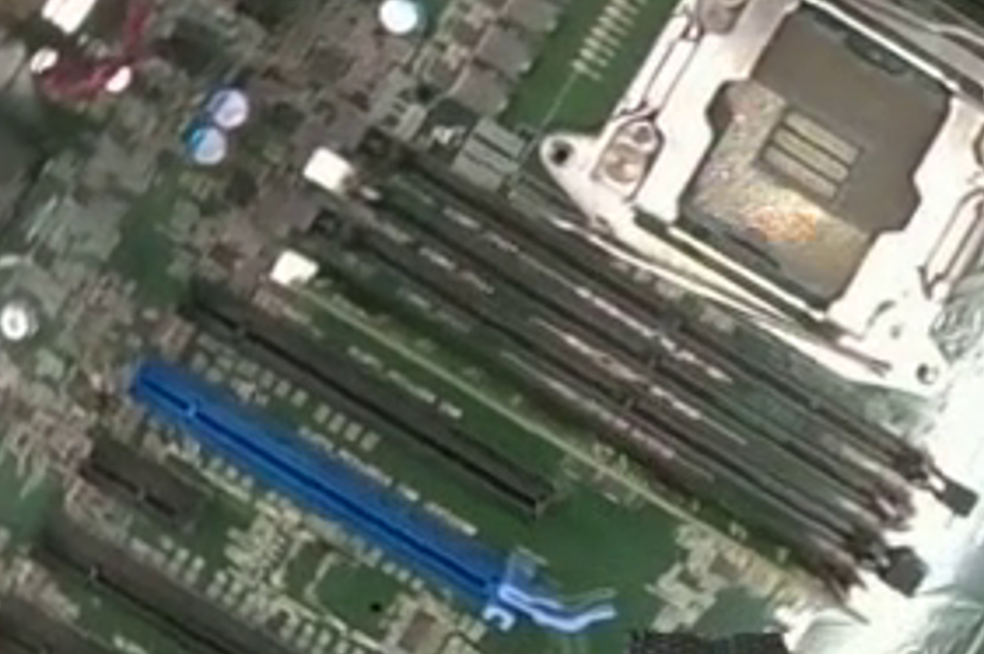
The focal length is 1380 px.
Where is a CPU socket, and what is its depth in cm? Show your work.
Pixel: (814, 155)
Endpoints: (726, 307), (891, 3)
Apparent size = sqrt((891 - 726)^2 + (307 - 3)^2) = 346 px
Actual size ≈ 7.7 cm
Depth = focal length * actual size / apparent size = 1380 * 7.7 / 346 = 30.7 cm
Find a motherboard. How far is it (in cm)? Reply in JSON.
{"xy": [674, 176], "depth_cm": 29.9}
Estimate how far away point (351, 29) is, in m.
0.304
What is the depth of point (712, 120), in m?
0.304
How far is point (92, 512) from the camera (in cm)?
30.2
